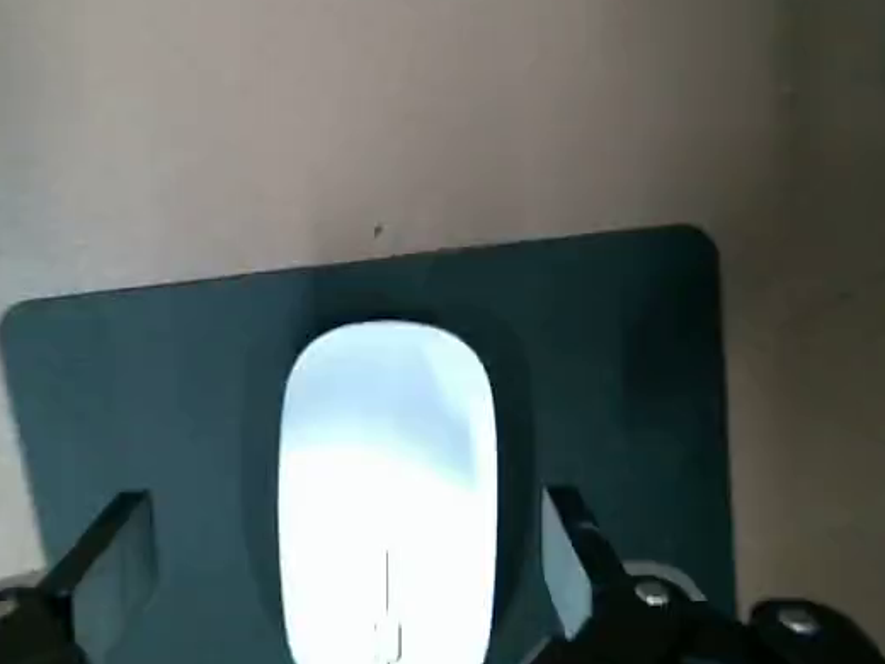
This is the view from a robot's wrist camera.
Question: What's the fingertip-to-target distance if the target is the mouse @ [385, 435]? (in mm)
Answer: Approx. 21 millimetres.

